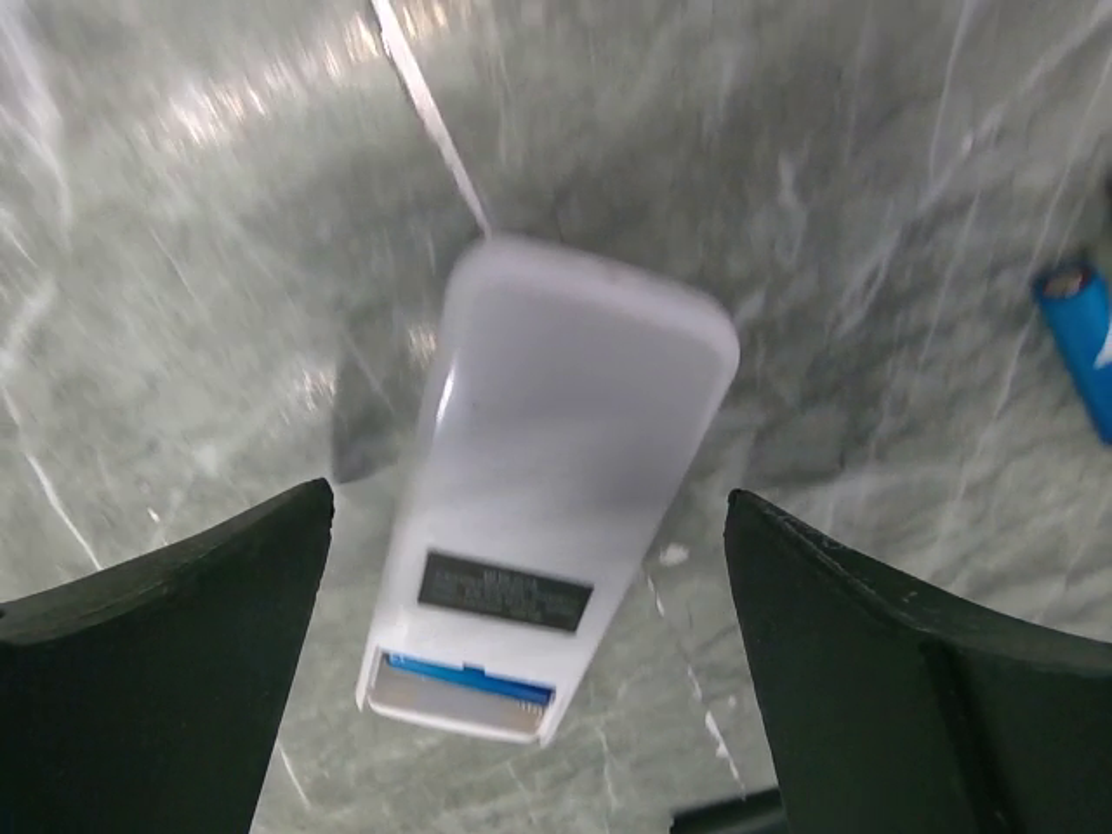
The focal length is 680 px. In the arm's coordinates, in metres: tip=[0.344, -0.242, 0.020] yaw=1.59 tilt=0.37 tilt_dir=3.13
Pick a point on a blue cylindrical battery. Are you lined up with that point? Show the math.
Blue cylindrical battery: pixel (1071, 291)
Spot straight below the gripper: (526, 502)
Error right in the picture ≈ 0.101 m
Error up in the picture ≈ 0.049 m
Picture right, in the arm's axes = (cos(yaw), sin(yaw)) = (cos(1.59), sin(1.59)) = (-0.019, 1.000)
Picture up, in the arm's axes = (-sin(yaw), cos(yaw)) = (-1.000, -0.019)
Move = error right × picture right + error up × picture up = 0.101 × (-0.019, 1.000) + 0.049 × (-1.000, -0.019) = (-0.051, 0.100) m
Goal = tip + move = (0.344, -0.242) + (-0.051, 0.100) = (0.293, -0.142) m
Length of the move = √((-0.051)² + 0.100²) = 0.112 m
Lined up (within 0.02 m)? 0.112 ≥ 0.02, so no
